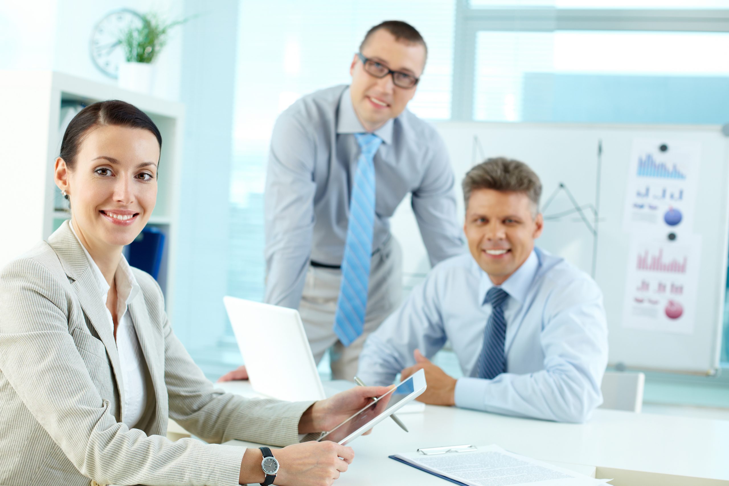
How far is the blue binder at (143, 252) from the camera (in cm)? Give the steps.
Edges: (149, 227), (140, 269)
True size across the view ~ 18.6 cm
Size in the image = sqrt((149 - 140)**2 + (269 - 227)**2) = 43 px
Focal length ~ 650 px
Depth = focal length * true size / size in the image = 650 * 18.6 / 43 = 281.2 cm
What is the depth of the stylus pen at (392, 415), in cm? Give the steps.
Edges: (354, 377), (408, 432)
True size across the view ~ 15.5 cm
Size in the image = sqrt((408 - 354)**2 + (432 - 377)**2) = 77 px
Depth = focal length * true size / size in the image = 650 * 15.5 / 77 = 130.8 cm
